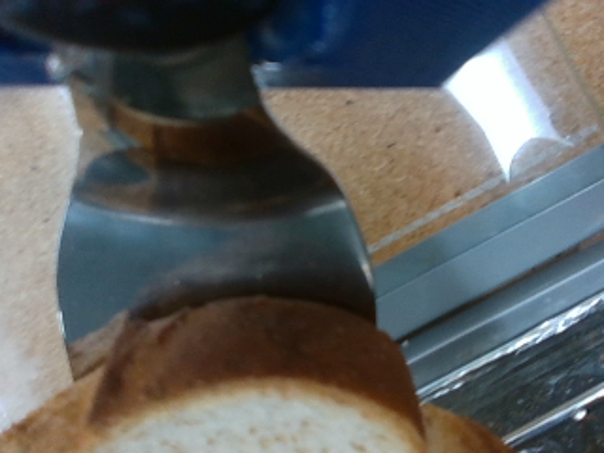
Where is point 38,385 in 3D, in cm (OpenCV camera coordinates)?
(-11.8, 7.0, 25.2)

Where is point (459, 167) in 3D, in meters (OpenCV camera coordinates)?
(0.062, -0.024, 0.242)

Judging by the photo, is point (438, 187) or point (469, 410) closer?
point (469, 410)

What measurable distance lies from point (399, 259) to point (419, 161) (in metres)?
0.074

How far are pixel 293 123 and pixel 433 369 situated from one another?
0.392ft

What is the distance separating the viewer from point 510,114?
0.240m

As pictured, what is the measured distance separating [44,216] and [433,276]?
0.541 feet

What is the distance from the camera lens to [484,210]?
17.9cm

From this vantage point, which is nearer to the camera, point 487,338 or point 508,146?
point 487,338

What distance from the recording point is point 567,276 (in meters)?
0.165

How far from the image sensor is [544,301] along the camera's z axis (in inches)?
6.45

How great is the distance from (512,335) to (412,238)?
88 mm

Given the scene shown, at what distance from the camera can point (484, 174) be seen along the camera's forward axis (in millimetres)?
243

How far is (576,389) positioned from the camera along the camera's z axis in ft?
0.592

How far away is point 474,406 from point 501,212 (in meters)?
0.059

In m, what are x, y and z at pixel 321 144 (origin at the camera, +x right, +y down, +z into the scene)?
(0.005, -0.033, 0.241)

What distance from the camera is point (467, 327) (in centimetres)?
16.7

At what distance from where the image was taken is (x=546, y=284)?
0.546 ft

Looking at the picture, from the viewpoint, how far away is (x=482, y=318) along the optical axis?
16.7 centimetres

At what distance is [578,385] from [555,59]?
13.1 cm

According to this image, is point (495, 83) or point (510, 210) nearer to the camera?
point (510, 210)
